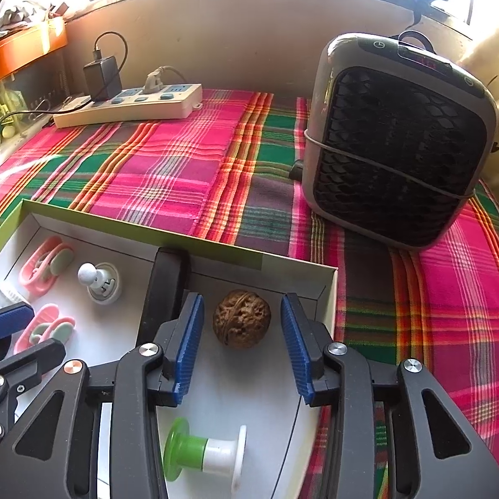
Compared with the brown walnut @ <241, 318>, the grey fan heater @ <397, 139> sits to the right in the photo.
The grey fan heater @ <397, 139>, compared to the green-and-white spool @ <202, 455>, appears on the right side in the image.
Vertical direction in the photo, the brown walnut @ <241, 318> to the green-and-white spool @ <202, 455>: down.
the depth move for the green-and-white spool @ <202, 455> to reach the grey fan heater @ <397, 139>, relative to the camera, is farther
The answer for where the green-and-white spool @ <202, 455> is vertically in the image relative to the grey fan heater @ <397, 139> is down.
